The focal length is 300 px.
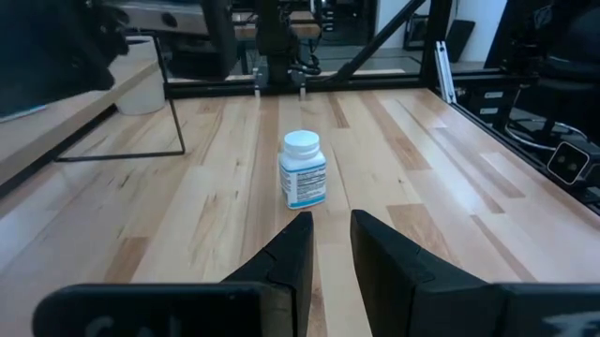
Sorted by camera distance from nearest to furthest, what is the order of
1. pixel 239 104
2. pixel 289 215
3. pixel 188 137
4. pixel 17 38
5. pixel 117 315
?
pixel 117 315 → pixel 17 38 → pixel 289 215 → pixel 188 137 → pixel 239 104

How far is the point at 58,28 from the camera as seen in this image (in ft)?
0.377

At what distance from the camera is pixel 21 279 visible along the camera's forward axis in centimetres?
28.7

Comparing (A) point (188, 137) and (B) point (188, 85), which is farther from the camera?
(B) point (188, 85)

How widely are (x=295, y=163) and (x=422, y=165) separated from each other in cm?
21.2

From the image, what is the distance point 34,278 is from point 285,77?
1.918 ft

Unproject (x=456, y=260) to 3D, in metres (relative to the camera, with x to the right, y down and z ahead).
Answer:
(0.148, 0.086, 0.292)

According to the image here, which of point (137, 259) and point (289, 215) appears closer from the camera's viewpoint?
point (137, 259)

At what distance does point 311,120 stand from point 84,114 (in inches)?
15.71

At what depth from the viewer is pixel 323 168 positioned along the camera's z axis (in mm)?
346

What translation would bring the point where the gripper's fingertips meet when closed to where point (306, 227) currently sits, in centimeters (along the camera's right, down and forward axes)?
(-0.9, -0.3, -2.0)

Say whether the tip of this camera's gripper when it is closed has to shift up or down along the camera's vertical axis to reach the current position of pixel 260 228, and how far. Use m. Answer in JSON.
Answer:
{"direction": "down", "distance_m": 0.045}

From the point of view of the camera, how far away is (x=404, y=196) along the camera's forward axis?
0.380m

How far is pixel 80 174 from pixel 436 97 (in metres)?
0.699

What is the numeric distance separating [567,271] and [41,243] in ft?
1.739

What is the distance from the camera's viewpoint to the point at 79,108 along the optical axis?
255mm

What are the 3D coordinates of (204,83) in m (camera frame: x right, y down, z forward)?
(-0.246, -0.221, 0.759)

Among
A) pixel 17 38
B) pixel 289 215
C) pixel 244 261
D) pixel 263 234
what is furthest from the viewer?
pixel 289 215

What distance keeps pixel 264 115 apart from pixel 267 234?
1.131ft

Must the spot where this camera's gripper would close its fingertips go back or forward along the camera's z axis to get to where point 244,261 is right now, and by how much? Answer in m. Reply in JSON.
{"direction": "forward", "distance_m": 0.190}

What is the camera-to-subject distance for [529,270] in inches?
11.03

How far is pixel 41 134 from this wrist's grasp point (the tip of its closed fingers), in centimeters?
22.1

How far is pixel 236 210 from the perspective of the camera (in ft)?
1.201

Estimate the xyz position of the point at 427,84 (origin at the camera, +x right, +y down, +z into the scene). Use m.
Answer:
(0.311, -0.217, 0.750)

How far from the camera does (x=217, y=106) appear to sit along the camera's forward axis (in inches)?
26.63

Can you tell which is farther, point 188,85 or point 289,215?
point 188,85

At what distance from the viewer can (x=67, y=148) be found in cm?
51.3
